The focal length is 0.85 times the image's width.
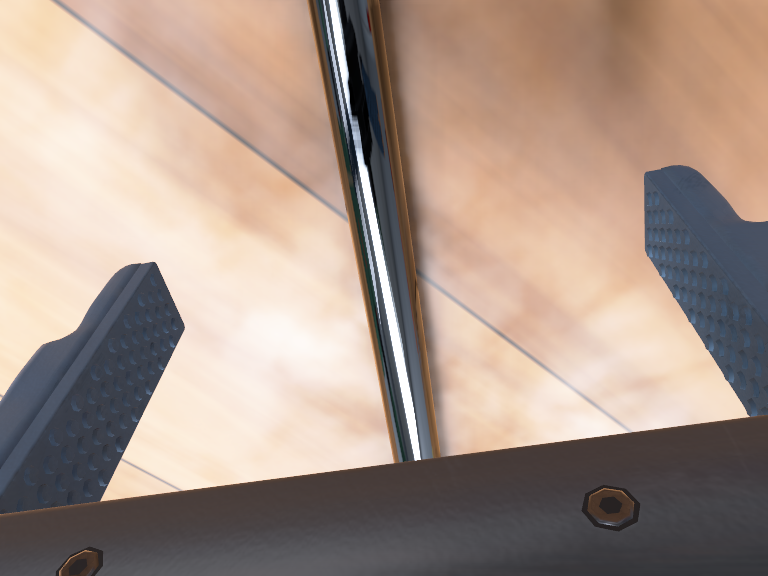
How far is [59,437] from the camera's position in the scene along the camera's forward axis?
110 millimetres

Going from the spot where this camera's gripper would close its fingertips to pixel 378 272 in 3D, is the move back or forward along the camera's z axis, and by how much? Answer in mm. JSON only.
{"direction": "forward", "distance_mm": 23}

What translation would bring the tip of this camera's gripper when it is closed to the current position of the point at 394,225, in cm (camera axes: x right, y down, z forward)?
(0.0, -0.9, 1.7)

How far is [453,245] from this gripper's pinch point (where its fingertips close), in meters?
0.04

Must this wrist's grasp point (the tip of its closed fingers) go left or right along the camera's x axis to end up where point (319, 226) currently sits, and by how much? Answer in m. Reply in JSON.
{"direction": "left", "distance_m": 0.021}

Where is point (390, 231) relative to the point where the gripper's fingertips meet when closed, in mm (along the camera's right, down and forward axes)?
(-1, -7, 17)

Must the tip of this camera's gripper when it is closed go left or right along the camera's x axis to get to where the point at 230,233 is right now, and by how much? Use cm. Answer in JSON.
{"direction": "left", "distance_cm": 4.7}

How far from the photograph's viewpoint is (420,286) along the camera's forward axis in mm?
196

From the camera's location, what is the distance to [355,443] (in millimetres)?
231

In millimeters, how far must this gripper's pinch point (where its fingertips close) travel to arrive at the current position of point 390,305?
31

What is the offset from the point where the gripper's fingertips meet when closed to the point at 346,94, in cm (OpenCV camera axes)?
(-1.1, -3.7, -0.2)

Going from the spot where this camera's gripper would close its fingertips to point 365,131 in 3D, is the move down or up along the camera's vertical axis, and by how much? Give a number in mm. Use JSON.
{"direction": "up", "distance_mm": 29}

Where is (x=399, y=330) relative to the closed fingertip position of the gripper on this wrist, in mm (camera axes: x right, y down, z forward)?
(2, 19, 32)

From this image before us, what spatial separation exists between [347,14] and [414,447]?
13.0cm

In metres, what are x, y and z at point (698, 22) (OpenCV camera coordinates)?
(0.074, -0.062, 0.154)

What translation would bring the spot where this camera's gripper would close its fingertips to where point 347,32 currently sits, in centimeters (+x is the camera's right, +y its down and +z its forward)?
(-1.1, -4.8, -0.9)

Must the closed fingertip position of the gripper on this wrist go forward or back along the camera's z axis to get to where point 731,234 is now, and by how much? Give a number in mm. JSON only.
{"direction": "back", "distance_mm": 42}

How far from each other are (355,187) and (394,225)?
1.4 centimetres

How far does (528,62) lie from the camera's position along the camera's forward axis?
0.526 ft
